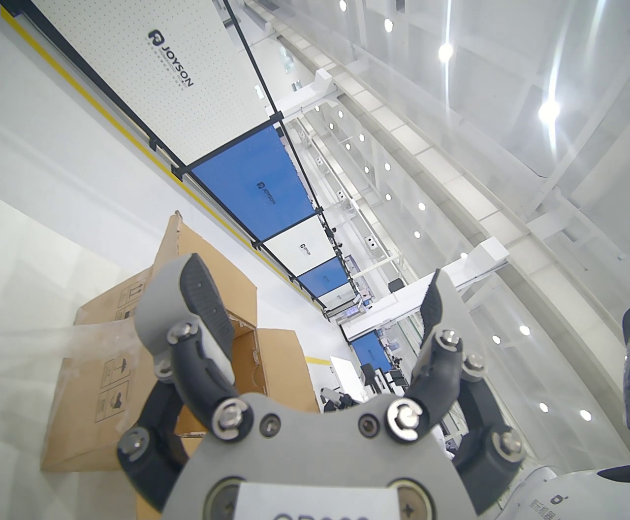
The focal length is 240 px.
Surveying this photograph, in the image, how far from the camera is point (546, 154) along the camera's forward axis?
4.255 m

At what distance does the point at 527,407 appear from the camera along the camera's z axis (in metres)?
5.584

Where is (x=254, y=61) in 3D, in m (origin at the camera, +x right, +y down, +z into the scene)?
(-0.526, -1.589, 1.799)

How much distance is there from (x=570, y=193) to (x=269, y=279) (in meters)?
5.961

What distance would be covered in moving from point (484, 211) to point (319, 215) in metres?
4.409

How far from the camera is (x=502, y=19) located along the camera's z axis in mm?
3426

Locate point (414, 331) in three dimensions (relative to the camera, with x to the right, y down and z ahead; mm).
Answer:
(3024, 2265, 7451)

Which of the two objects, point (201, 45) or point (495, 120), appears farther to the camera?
point (495, 120)

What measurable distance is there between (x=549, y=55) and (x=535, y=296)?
15.147 ft

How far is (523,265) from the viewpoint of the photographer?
4.927 metres

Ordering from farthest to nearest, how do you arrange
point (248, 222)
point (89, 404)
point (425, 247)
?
point (425, 247) → point (248, 222) → point (89, 404)

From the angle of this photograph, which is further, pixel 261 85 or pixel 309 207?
pixel 309 207

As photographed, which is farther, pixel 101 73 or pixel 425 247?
pixel 425 247

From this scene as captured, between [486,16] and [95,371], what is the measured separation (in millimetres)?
6418

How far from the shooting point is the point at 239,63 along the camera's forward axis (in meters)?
1.760

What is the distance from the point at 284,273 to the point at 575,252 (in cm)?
618.1

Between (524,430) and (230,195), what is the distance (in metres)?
8.440

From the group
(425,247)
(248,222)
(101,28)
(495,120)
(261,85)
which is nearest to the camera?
(101,28)

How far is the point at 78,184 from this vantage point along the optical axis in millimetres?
1127

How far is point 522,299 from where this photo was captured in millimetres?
5164

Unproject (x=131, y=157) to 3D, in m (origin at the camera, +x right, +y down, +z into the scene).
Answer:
(-1.379, -0.754, 1.641)

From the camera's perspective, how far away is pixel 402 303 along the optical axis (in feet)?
20.400

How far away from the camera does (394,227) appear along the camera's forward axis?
826.7 centimetres
